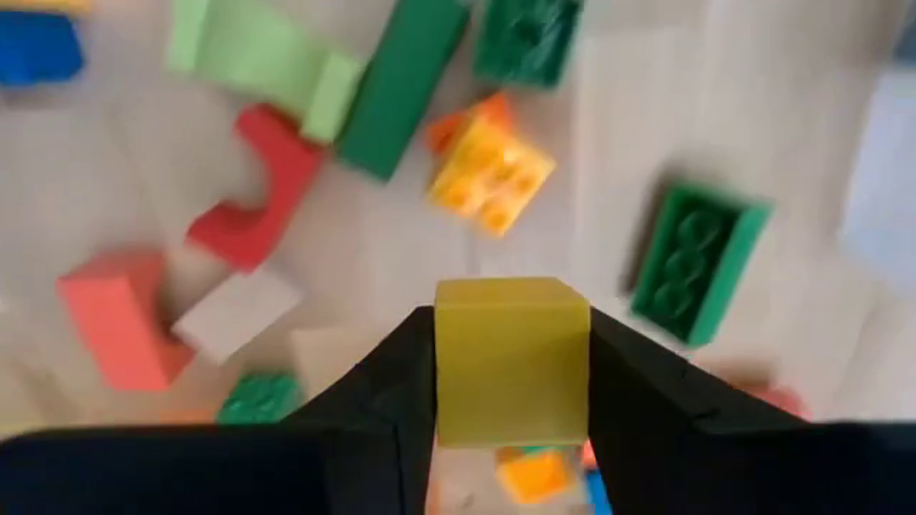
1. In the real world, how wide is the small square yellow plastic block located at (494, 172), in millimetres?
approximately 32mm
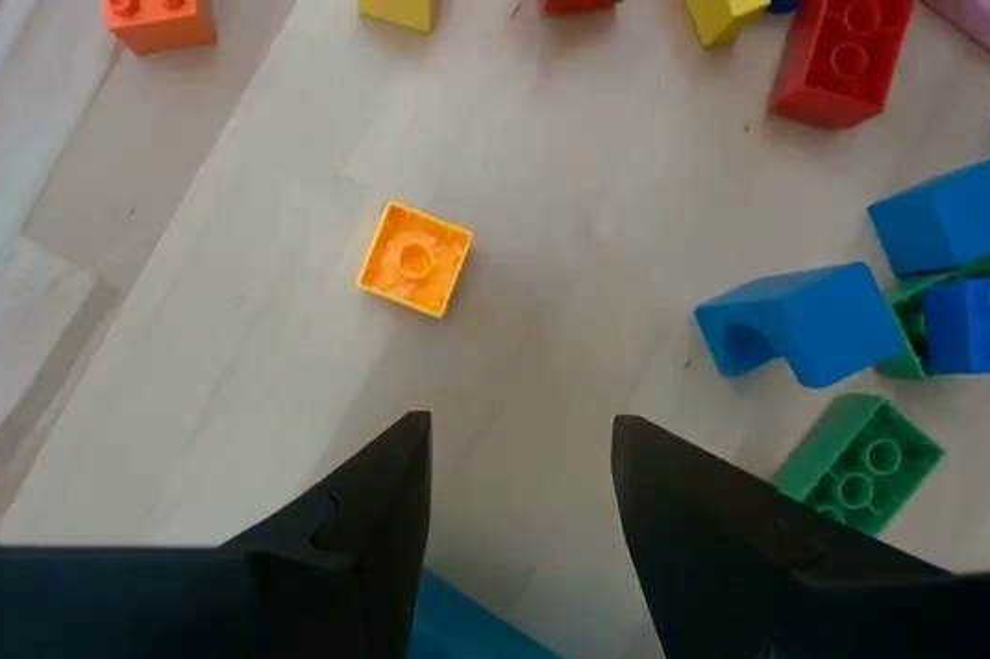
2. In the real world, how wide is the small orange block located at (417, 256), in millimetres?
approximately 33mm
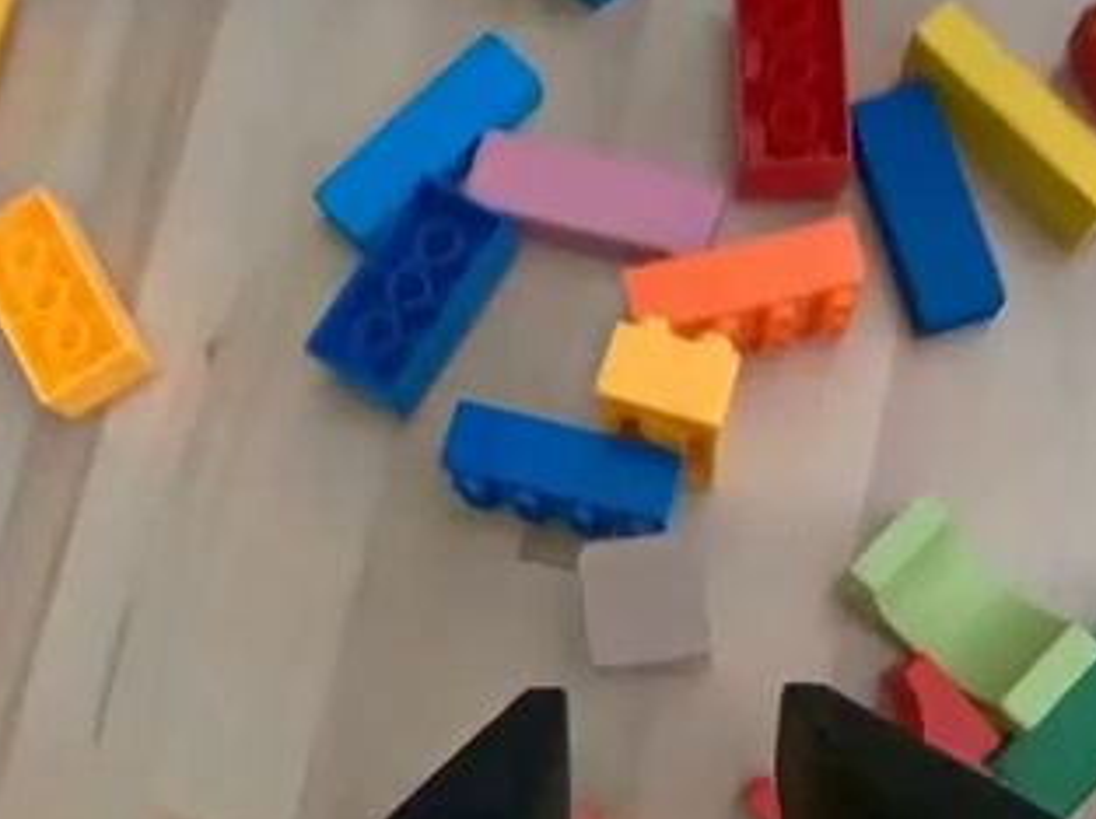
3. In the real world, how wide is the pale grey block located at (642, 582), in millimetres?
approximately 33mm
